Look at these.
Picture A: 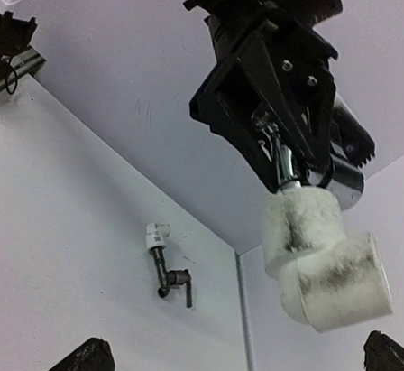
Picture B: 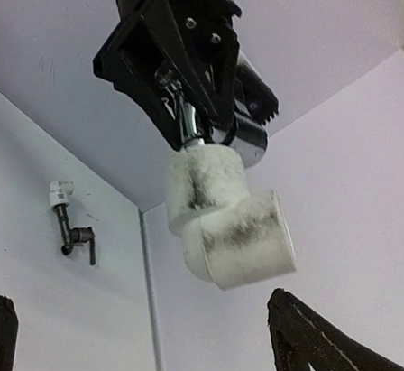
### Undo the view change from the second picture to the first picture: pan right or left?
Right

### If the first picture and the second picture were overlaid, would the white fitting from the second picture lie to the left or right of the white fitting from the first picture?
Left

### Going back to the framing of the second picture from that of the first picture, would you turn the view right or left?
Right

